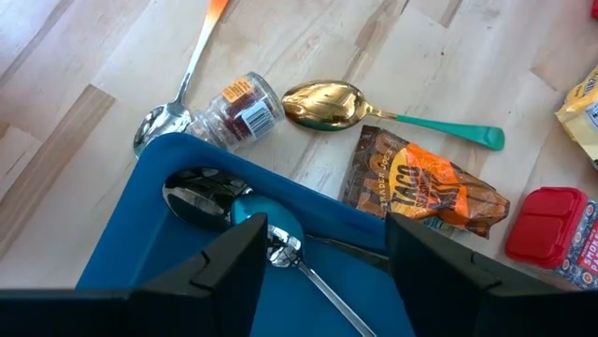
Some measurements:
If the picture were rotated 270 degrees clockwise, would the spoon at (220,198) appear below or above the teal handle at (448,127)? below
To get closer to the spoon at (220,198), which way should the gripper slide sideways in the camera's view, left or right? left
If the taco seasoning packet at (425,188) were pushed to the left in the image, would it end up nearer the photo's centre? yes
